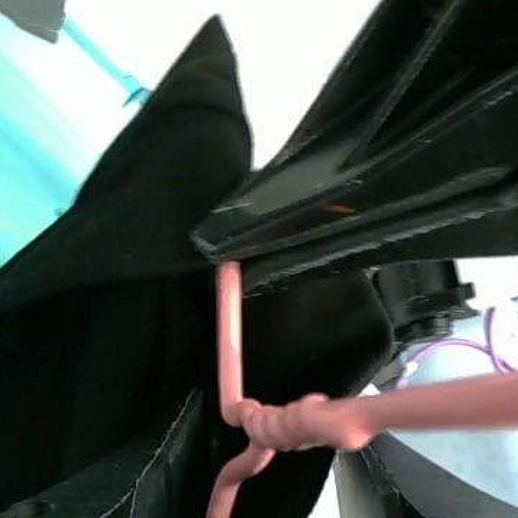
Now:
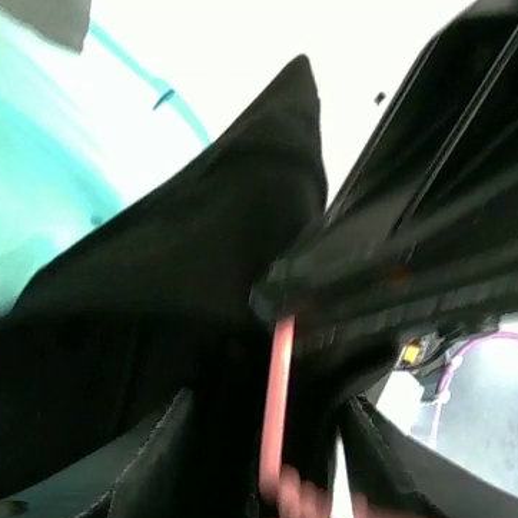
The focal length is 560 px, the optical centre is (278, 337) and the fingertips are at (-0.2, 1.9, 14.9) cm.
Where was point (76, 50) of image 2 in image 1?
[50, 41]
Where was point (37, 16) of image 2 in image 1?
[15, 4]
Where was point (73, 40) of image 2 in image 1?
[47, 31]
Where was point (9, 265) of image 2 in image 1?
out of view
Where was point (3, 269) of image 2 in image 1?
out of view
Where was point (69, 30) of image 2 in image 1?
[43, 19]
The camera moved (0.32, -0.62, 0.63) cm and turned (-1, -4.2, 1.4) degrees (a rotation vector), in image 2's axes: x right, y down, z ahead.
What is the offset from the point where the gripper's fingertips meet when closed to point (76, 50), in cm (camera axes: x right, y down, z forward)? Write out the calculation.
In image 1: (50, 41)
Lens distortion: small
Corrected for the turn = (50, 41) rotated by (1, 4.2, -1.4) degrees = (88, 42)
Shift in x = 88 - 76 = 12 px
Pixels from centre = 88 - 278 = -190 px
Depth = (focal length · move right - pixels from centre · move ahead) / shift = (560 · 0.32 - (-190) · 0.63) / 12 = (179.2 - (-119.7)) / 12 = 298.9 / 12 = 24.9 cm
Right of the camera ≈ -9.1 cm
Down from the camera ≈ -12.9 cm
Offset = (right, down, depth) - fingertips = (-9.1, -12.9, 24.9) - (-0.2, 1.9, 14.9) = (-8.9, -14.8, 10.0) cm
Between the fingers? no
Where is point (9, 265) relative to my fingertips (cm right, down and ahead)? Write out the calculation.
In image 1: out of view, so can't triangulate
Estimated depth ≈ 34.9 cm
Right of the camera = (x - centre x) · depth / focal length = (9 - 278) · 34.9 / 560 = -16.8 cm
Down from the camera = (y - centre y) · depth / focal length = (265 - 337) · 34.9 / 560 = -4.5 cm
Offset = (right, down, depth) - fingertips = (-16.8, -4.5, 34.9) - (-0.2, 1.9, 14.9) = (-16.6, -6.4, 20.0) cm
Between the fingers? no
